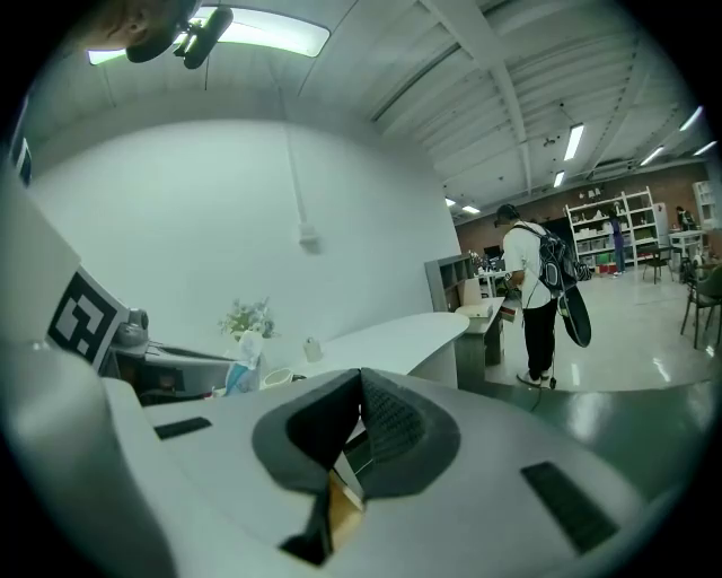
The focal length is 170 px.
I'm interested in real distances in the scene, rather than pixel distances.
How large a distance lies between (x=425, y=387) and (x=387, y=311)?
1.078 m

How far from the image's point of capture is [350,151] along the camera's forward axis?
3.668 feet

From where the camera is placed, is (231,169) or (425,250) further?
(425,250)

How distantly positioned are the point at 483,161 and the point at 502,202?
2.671 m

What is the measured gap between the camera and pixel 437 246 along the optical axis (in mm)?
1654

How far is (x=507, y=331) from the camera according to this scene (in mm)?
2116

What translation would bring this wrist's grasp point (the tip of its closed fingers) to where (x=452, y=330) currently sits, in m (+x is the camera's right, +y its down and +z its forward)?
(0.375, 0.123, 0.517)

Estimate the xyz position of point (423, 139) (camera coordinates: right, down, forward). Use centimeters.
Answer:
(83.4, -196.7, 178.0)

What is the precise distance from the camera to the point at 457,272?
162.4cm

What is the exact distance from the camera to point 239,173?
0.674 metres

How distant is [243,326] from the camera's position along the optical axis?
50.6cm

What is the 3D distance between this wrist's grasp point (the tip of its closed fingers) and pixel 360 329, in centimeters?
91.1

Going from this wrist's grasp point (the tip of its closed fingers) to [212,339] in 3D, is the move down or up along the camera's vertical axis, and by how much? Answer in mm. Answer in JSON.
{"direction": "down", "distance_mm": 170}

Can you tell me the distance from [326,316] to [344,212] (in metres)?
0.648

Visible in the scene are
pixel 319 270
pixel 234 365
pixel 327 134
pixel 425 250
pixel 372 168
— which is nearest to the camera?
pixel 234 365

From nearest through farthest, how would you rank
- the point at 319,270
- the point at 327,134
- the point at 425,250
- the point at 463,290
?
the point at 319,270, the point at 327,134, the point at 425,250, the point at 463,290

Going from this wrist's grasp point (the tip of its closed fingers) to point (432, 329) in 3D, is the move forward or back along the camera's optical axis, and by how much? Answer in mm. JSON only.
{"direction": "forward", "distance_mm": 595}

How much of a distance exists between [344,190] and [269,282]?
769 mm

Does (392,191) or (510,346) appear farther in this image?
(510,346)

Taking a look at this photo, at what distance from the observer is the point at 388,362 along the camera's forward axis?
0.518 meters

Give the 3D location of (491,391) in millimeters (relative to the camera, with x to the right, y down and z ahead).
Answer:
(981, 792, 976)

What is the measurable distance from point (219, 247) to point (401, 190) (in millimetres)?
1455

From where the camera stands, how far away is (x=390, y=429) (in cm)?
7.2

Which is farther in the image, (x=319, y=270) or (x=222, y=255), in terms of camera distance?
(x=319, y=270)

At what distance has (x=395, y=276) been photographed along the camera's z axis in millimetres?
1223

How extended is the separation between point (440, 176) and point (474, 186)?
1301mm

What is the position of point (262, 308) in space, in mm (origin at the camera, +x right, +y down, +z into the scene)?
(-362, 82, 568)
